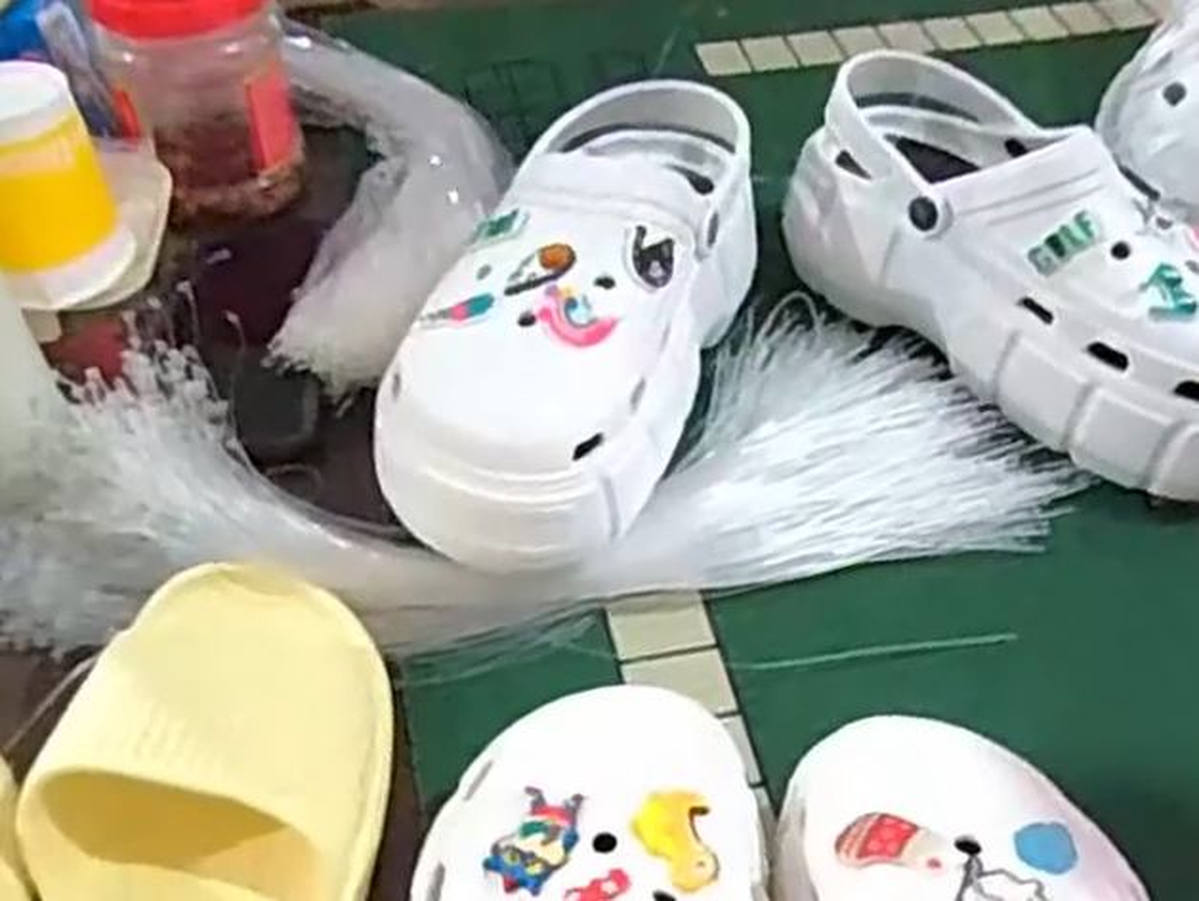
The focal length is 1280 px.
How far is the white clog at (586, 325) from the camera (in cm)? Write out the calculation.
Edges: (695, 82), (455, 561)
Actual size ≈ 22.8 cm
Size in pixels = sqrt((695 - 455)^2 + (561 - 82)^2) = 536 px
Distance from the camera = focal length * actual size / size in pixels = 1280 * 22.8 / 536 = 54.4 cm
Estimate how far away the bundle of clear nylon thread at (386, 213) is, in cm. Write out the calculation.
Edges: (353, 44), (336, 396)
Actual size ≈ 19.1 cm
Size in pixels = sqrt((353 - 336)^2 + (396 - 44)^2) = 352 px
Distance from the camera = focal length * actual size / size in pixels = 1280 * 19.1 / 352 = 69.5 cm
